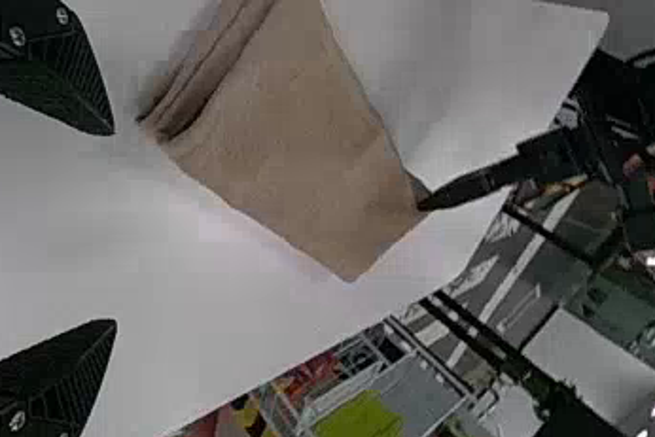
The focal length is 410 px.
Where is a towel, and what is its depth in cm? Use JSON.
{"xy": [262, 120], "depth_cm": 34.9}
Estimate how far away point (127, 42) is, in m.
0.27
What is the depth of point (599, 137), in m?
0.40
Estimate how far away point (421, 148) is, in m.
0.56
